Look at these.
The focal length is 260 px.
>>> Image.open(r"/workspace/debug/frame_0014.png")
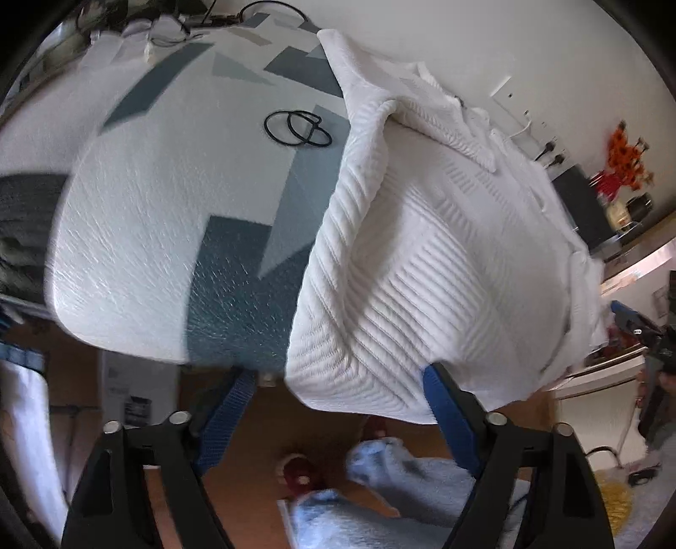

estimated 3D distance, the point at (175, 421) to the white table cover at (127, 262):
2.6 inches
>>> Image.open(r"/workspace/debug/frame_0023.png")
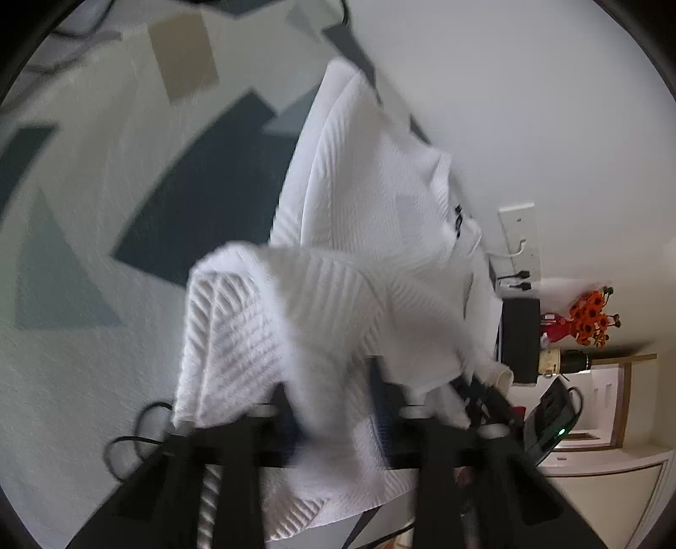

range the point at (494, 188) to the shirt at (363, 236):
15.1 inches
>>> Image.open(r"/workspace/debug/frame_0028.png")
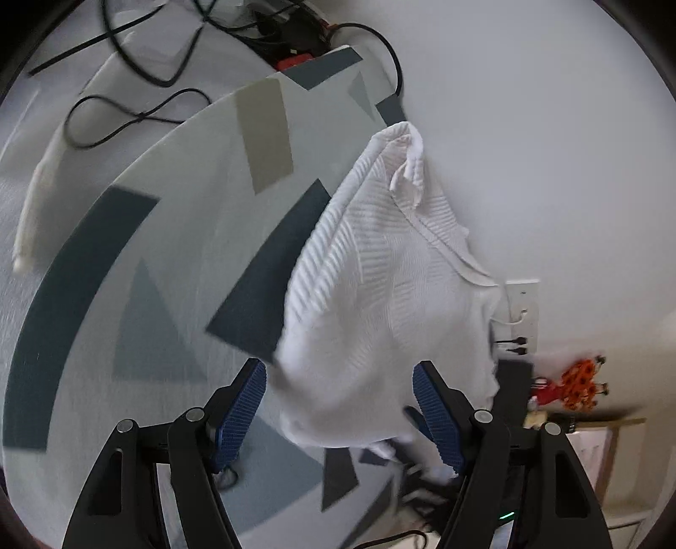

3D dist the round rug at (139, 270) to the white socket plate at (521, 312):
28.2 inches
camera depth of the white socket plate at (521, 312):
21.1 inches
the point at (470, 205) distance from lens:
15.6 inches
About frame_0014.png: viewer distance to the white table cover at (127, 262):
3.2 inches
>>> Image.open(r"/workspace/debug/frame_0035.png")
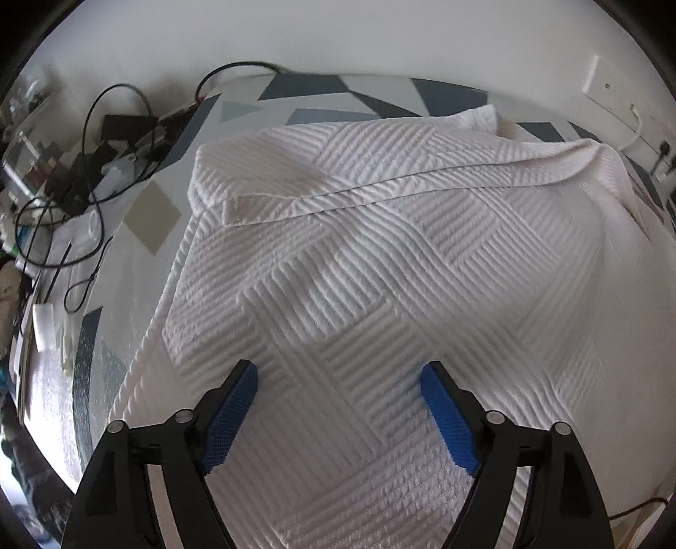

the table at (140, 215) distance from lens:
7.0 inches
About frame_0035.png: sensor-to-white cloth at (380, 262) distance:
5.1 inches
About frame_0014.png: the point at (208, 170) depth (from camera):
4.4 inches
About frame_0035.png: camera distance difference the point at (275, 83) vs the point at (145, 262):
3.5 inches
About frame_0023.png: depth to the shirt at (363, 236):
7.7 inches
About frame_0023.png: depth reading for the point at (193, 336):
4.0 inches
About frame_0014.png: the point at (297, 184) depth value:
5.2 inches
